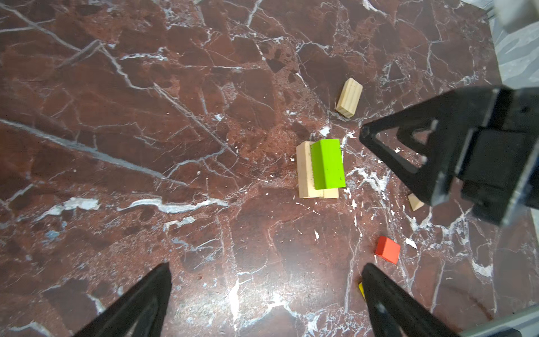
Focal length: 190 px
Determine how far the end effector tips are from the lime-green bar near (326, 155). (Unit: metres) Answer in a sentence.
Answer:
From the fingertips, the distance to the lime-green bar near (326, 155) comes to 0.183 m.
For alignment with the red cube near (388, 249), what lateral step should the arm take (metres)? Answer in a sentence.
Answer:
The lateral move that lines the hand up with the red cube near (388, 249) is 0.197 m right.
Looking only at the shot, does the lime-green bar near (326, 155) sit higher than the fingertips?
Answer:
Yes.
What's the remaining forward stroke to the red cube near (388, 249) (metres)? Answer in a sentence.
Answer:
Ignoring sideways offset, the red cube near (388, 249) is ahead of the fingertips along the gripper's axis by 0.153 m.
